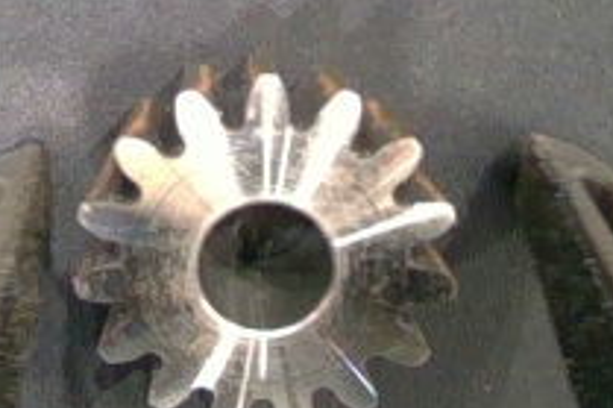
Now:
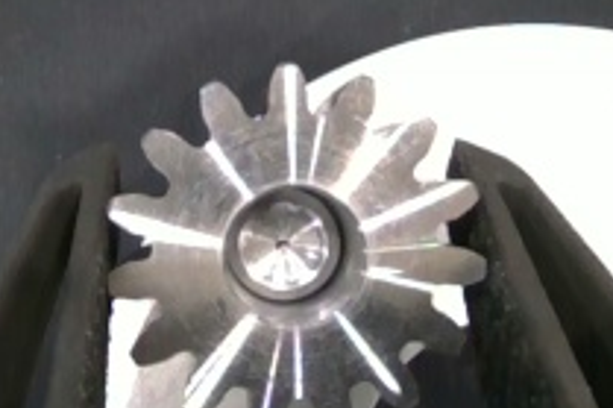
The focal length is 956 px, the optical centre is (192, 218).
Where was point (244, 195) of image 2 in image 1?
moved
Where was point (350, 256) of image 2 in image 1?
moved
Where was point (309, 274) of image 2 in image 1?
moved
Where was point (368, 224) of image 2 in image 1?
moved
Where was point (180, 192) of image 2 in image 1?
moved
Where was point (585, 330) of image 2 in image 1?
on the gripper
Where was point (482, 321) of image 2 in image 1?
on the gripper
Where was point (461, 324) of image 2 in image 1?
on the gripper
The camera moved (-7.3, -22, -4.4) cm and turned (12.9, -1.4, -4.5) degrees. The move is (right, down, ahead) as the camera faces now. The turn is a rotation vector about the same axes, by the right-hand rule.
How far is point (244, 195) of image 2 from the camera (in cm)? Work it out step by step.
Same point in image 1: it moved, so can't triangulate
Depth ≈ 10.3 cm
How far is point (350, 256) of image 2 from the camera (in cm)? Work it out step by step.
Same point in image 1: it moved, so can't triangulate
Depth ≈ 10.3 cm
